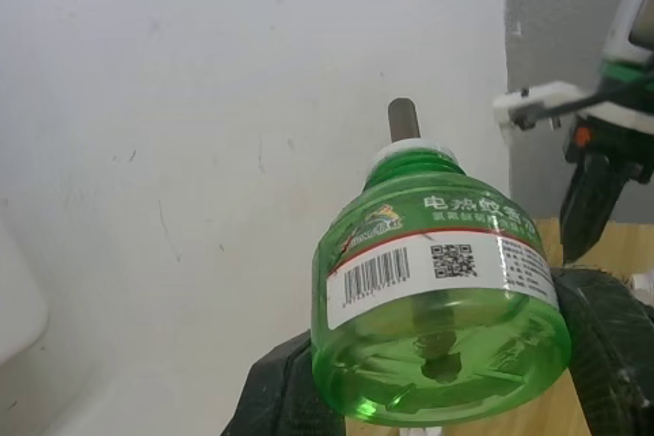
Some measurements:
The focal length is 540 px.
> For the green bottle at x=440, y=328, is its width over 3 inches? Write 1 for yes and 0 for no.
0
